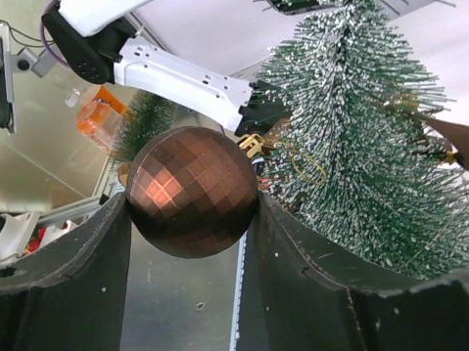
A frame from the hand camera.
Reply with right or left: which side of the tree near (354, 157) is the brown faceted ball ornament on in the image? Left.
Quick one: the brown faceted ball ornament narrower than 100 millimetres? Yes.
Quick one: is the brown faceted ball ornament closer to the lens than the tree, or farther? Closer.
